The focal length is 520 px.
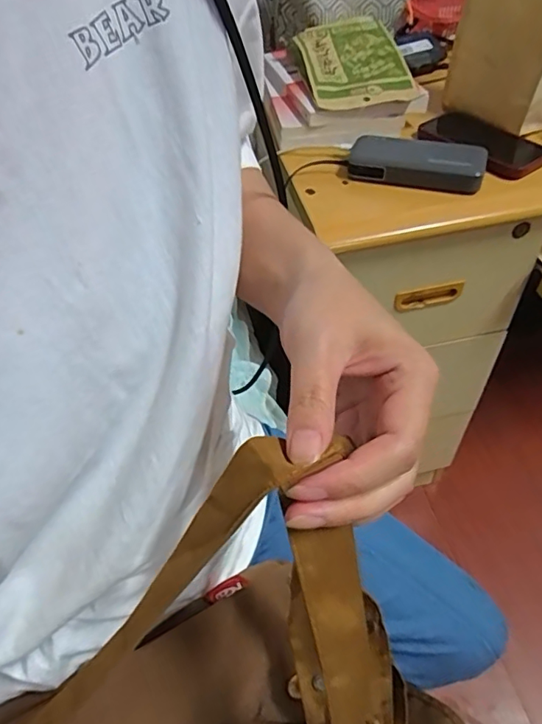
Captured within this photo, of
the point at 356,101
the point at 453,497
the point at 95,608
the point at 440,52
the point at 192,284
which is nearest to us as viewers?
the point at 192,284

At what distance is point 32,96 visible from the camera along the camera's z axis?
18.2 centimetres

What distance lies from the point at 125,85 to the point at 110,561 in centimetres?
22.9

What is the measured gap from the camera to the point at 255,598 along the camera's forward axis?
364 mm

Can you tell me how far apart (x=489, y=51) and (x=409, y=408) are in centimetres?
68.9

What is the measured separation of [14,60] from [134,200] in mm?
66

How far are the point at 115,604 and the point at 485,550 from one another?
95.5 cm

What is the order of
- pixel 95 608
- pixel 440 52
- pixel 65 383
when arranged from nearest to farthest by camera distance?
pixel 65 383
pixel 95 608
pixel 440 52

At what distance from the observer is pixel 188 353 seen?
0.254 metres

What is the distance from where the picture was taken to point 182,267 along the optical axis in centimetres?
24.8

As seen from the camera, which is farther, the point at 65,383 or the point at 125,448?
the point at 125,448

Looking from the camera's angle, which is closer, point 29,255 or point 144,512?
point 29,255

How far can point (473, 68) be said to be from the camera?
72.0cm

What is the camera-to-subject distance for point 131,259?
234 mm

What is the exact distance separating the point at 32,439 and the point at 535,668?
107.9 centimetres

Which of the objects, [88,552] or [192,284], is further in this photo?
[88,552]

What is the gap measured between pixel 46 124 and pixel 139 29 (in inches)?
2.31

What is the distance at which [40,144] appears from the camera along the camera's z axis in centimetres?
18.9

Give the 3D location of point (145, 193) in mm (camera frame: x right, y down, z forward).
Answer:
(-56, -75, 230)

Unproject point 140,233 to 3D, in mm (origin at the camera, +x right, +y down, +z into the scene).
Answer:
(-59, -58, 233)

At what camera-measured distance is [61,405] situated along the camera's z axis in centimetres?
22.7

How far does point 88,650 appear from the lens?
0.333 meters

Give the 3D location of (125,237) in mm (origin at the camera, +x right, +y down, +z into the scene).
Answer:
(-64, -55, 228)
